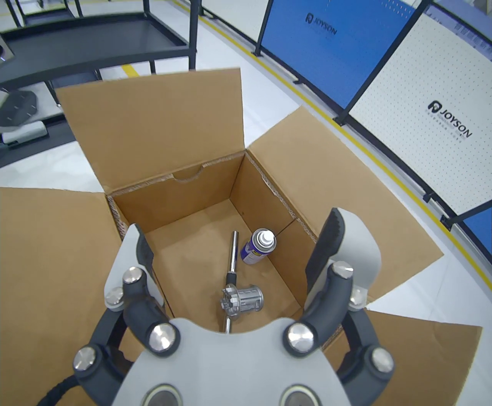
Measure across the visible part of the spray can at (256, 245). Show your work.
True size ≈ 3.8 cm
Opposite edges: (250, 239), (266, 255)
Size in pixels = √((266 − 250)² + (255 − 239)²) = 23 px
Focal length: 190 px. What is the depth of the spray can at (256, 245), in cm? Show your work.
Distance = focal length × true size ÷ size in pixels = 190 × 3.8 ÷ 23 = 31.4 cm
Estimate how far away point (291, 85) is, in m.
2.163
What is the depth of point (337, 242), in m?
0.081
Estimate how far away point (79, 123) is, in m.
0.188
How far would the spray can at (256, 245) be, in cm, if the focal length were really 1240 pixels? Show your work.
Distance = focal length × true size ÷ size in pixels = 1240 × 3.8 ÷ 23 = 204.9 cm
